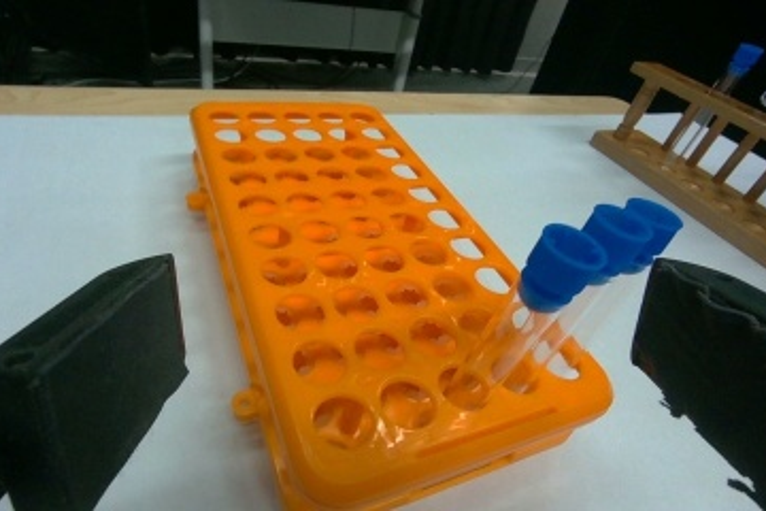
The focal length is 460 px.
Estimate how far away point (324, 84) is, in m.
2.051
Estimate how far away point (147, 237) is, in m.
0.254
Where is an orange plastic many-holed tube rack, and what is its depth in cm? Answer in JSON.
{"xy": [369, 275], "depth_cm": 19.1}
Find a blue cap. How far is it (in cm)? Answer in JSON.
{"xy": [564, 260], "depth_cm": 10.8}
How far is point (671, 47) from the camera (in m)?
1.172
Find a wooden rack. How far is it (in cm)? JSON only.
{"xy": [760, 228], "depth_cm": 37.4}
